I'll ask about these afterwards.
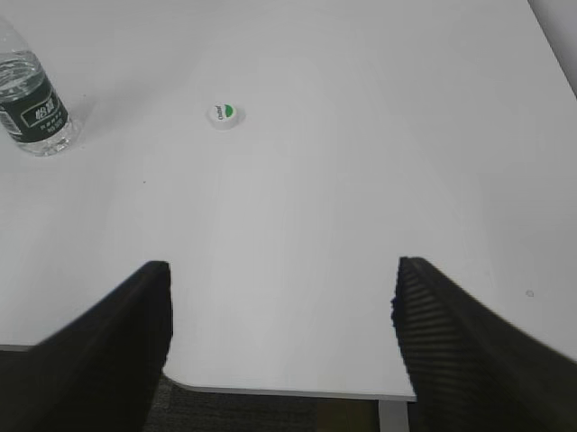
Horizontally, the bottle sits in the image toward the left.
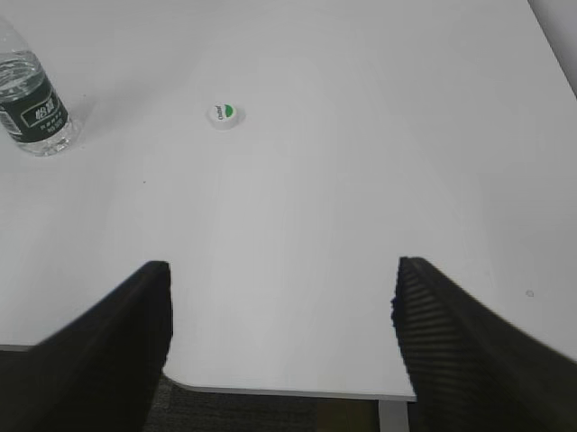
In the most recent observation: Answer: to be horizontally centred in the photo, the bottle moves right.
